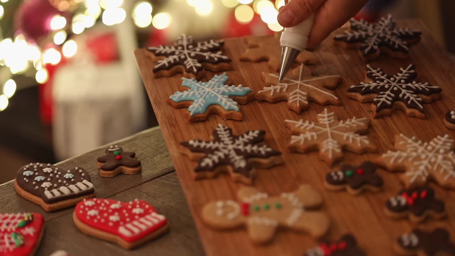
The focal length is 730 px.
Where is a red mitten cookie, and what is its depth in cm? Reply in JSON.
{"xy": [120, 220], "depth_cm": 64.6}
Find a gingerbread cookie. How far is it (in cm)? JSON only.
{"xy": [269, 212], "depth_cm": 59.3}
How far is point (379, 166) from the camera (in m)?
0.65
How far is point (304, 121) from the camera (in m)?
0.69
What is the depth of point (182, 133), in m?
0.68
